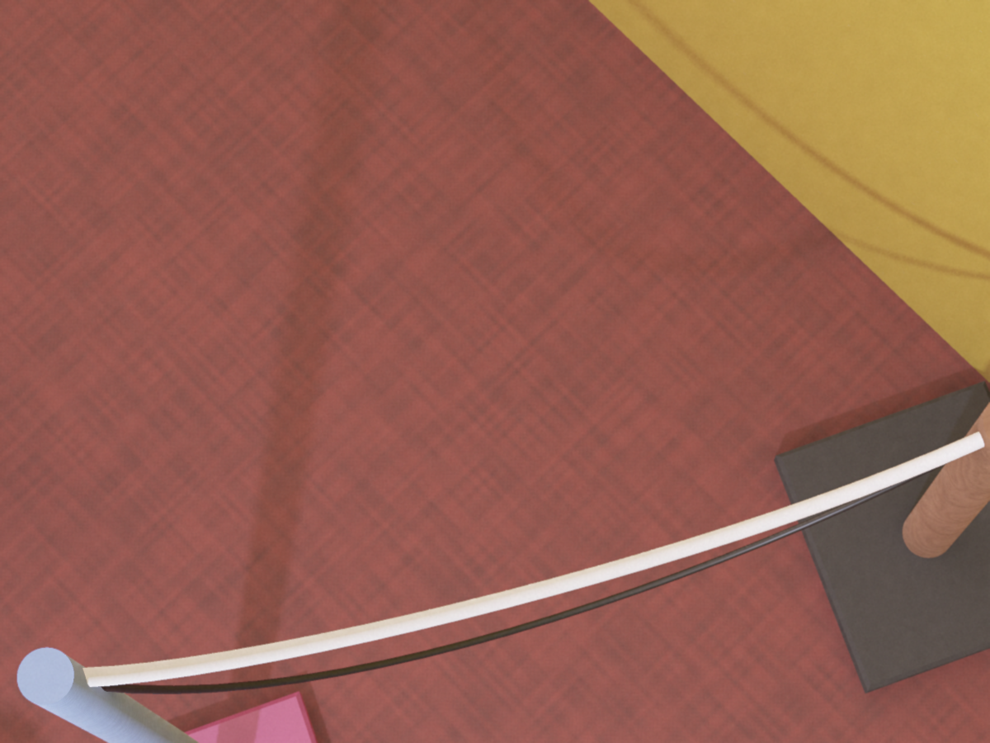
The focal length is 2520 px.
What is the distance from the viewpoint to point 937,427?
1188mm

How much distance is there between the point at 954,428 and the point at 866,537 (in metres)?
0.067

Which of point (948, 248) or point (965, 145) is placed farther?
point (948, 248)

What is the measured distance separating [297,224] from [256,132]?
0.052 m

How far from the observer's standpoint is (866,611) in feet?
3.832

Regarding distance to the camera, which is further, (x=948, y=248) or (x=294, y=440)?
(x=294, y=440)

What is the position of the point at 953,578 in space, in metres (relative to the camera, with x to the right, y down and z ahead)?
(0.213, 0.096, 1.171)

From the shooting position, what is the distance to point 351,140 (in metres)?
1.246

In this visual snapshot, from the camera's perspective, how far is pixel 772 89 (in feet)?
3.738

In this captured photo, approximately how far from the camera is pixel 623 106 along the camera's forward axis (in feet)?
4.088

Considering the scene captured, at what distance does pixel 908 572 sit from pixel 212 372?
345 mm

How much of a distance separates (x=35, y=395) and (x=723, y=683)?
0.358 meters

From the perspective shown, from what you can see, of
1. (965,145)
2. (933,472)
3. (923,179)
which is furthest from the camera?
(933,472)

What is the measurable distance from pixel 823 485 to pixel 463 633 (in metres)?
0.183

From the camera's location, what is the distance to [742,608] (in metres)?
1.185

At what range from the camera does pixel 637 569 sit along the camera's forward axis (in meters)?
0.948

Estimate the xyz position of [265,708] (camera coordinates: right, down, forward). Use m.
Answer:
(-0.106, 0.156, 1.166)

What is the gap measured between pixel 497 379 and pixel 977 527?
0.237m

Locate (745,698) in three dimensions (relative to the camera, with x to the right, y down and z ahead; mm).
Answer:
(117, 152, 1175)

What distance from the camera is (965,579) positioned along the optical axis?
117.0 cm

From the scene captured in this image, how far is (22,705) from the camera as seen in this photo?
3.886ft

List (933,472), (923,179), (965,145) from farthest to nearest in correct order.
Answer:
(933,472), (923,179), (965,145)
